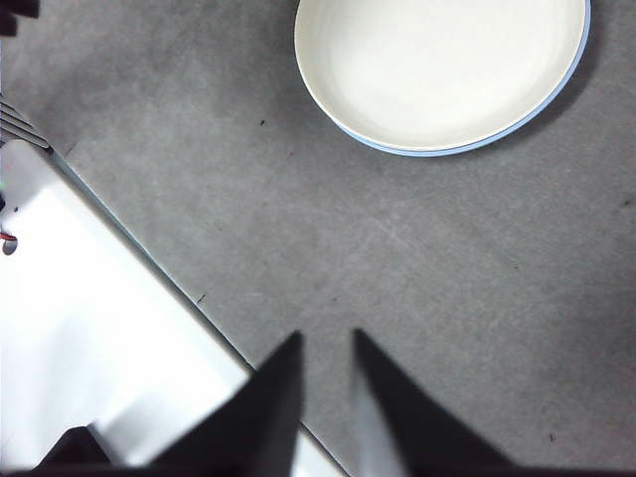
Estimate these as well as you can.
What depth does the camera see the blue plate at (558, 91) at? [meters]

approx. 0.290 meters

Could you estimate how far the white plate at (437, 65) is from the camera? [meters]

approx. 0.341 meters

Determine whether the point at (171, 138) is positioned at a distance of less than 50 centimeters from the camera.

yes

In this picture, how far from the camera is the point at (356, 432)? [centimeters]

approx. 30.6 centimeters

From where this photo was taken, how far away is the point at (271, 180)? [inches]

approx. 14.6 inches

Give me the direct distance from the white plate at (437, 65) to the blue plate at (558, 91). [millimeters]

approx. 91 millimeters

